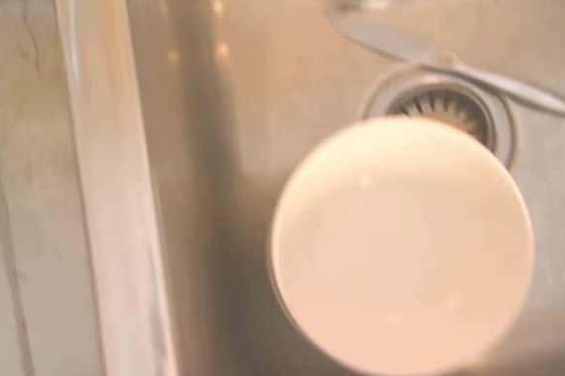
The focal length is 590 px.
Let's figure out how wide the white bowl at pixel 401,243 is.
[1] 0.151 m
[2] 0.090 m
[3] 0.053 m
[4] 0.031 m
[1]
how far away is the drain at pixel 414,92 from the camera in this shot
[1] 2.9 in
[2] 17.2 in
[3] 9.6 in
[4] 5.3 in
[2]
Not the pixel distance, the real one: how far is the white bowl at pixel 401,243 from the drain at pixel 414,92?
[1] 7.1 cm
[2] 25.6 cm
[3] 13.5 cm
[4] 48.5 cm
[3]
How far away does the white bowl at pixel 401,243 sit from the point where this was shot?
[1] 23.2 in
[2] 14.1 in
[2]
